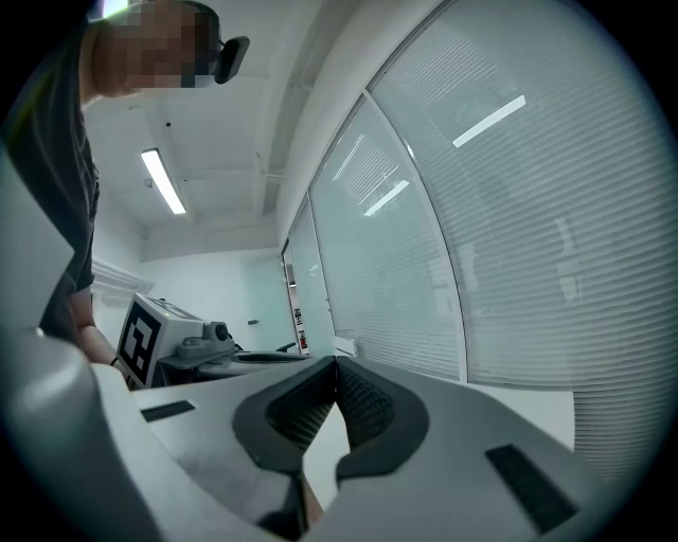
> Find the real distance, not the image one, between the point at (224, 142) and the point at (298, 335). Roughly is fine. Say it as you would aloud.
Three hundred thirty-eight centimetres
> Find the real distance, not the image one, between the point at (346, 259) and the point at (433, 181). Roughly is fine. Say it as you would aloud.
Sixty-nine centimetres
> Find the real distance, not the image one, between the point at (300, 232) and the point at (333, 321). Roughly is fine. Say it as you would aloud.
One hundred eighteen centimetres
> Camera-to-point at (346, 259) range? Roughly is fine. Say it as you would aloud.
One hundred seven centimetres
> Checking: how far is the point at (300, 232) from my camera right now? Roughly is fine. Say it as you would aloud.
One hundred ninety-three centimetres
